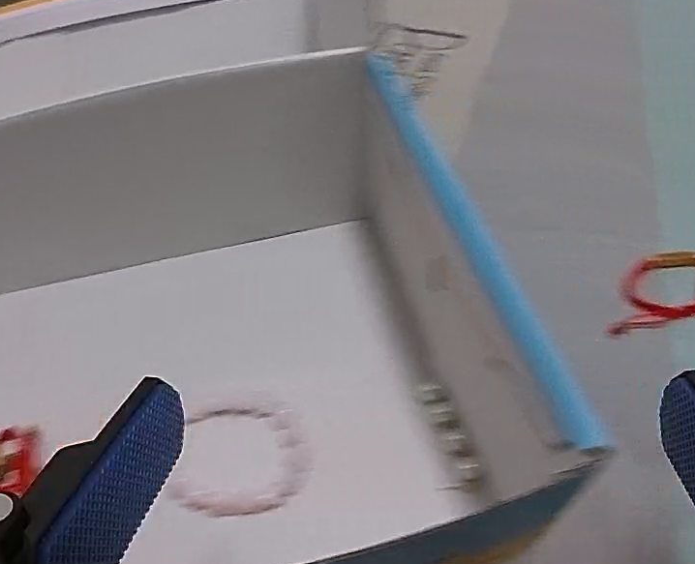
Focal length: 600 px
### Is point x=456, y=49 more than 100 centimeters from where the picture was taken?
No

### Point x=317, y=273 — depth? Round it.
35 centimeters

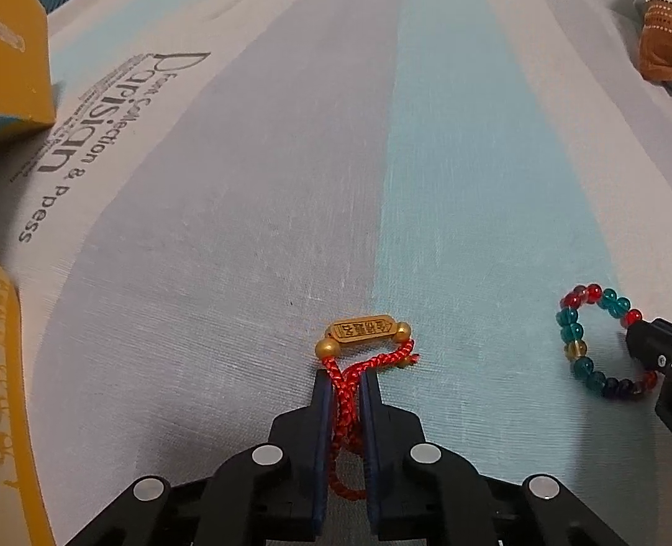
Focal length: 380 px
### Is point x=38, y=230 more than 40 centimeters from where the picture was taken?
No

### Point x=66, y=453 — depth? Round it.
11 centimeters

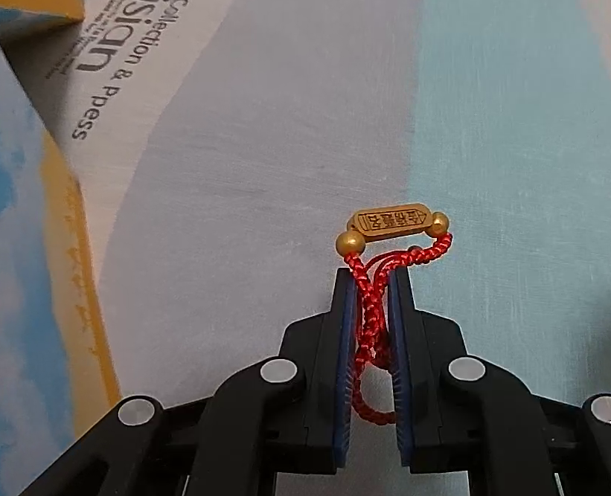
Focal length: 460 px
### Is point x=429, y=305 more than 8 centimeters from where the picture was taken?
Yes

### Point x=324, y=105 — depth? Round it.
26 centimeters

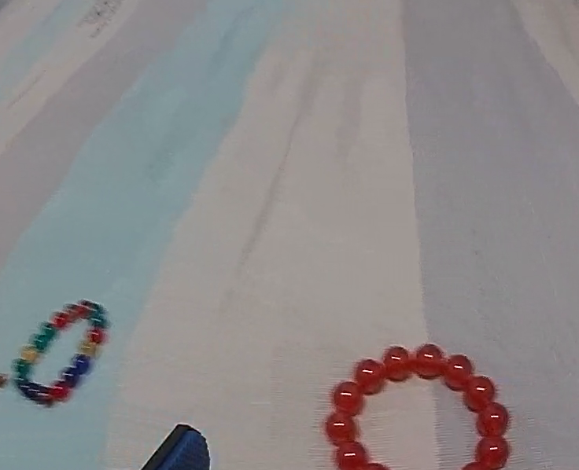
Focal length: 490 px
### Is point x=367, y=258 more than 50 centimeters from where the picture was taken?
No

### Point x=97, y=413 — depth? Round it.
22 centimeters

